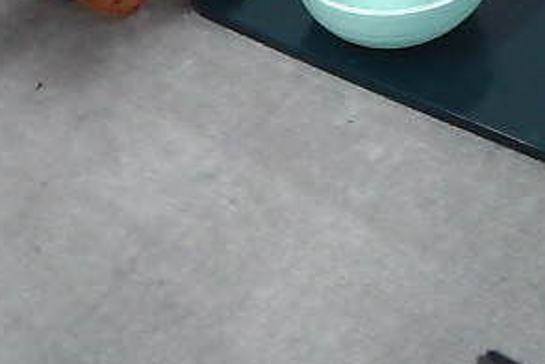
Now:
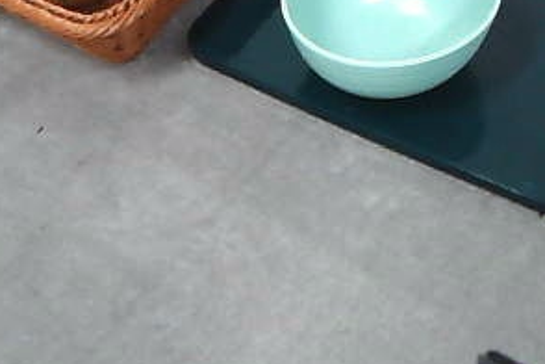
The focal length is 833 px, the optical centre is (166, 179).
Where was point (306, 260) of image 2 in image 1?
[309, 214]
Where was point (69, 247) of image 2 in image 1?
[70, 204]
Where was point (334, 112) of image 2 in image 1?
[338, 64]
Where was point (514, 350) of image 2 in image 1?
[517, 304]
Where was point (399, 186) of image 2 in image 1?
[403, 138]
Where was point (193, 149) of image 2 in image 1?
[194, 103]
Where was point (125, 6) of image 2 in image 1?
out of view
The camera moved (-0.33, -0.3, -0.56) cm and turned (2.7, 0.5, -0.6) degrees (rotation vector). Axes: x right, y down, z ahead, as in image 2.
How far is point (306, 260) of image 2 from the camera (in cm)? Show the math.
Same point in image 1: (309, 214)
Lens distortion: small
Corrected for the turn = (309, 214) rotated by (-2.7, -0.5, 0.6) degrees = (301, 255)
Parallax in x = 301 - 306 = -5 px, too small to triangulate
Depth: about 44.6 cm
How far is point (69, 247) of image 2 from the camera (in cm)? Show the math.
Same point in image 1: (70, 204)
Lens distortion: small
Corrected for the turn = (70, 204) rotated by (-2.7, -0.5, 0.6) degrees = (62, 242)
Parallax in x = 62 - 69 = -7 px, too small to triangulate
Depth: about 48.0 cm
